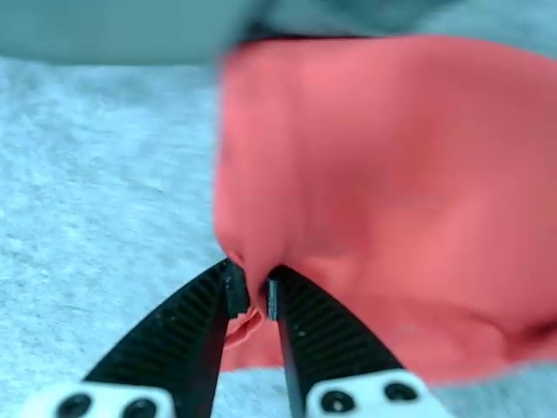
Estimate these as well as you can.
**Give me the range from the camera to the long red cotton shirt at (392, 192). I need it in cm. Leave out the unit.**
14.6

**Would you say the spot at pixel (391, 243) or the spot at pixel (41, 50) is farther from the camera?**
spot at pixel (391, 243)

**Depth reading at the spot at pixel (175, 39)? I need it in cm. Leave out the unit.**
12.2

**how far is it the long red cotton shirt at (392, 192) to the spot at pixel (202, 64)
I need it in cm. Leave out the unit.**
8.0

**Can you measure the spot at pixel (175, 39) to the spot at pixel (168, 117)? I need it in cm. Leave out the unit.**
2.6

